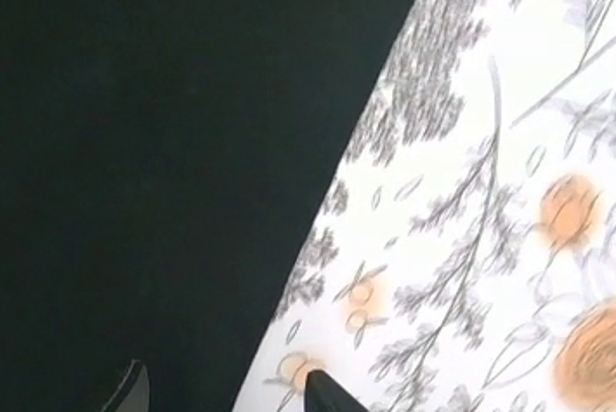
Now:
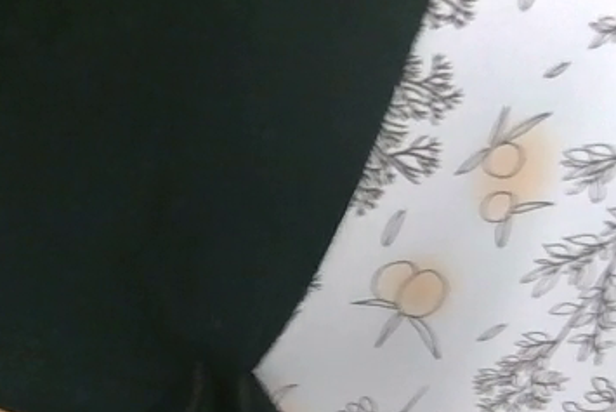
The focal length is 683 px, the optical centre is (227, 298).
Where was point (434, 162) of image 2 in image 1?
[321, 291]
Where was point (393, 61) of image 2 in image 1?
[303, 230]
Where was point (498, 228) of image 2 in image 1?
[356, 335]
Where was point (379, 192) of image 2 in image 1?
[286, 308]
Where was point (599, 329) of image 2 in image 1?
[415, 402]
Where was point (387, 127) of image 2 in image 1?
[296, 267]
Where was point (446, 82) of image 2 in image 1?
[331, 241]
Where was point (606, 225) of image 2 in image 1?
[417, 336]
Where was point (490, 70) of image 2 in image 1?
[354, 239]
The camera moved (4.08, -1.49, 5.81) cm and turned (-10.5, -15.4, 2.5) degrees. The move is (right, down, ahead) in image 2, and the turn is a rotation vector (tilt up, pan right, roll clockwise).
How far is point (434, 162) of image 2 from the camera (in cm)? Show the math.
Match in image 1: (321, 291)
Lens distortion: small
Without the rotation = (321, 291) rotated by (10.5, 15.4, -2.5) degrees = (521, 149)
Disparity in x = 521 - 434 = 87 px
Pixels from centre = 521 - 227 = 294 px
Depth = (focal length * move right - pixels from centre * move ahead) / disparity = (683 * 4.08 - 294 * 5.81) / 87 = (2786.64 - 1708.14) / 87 = 1078.5 / 87 = 12.4 cm
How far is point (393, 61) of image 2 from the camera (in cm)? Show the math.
Match in image 1: (303, 230)
Lens distortion: small
Without the rotation = (303, 230) rotated by (10.5, 15.4, -2.5) degrees = (500, 81)
Disparity in x = 500 - 393 = 107 px
Pixels from centre = 500 - 227 = 273 px
Depth = (focal length * move right - pixels from centre * move ahead) / disparity = (683 * 4.08 - 273 * 5.81) / 107 = (2786.64 - 1586.13) / 107 = 1200.51 / 107 = 11.2 cm
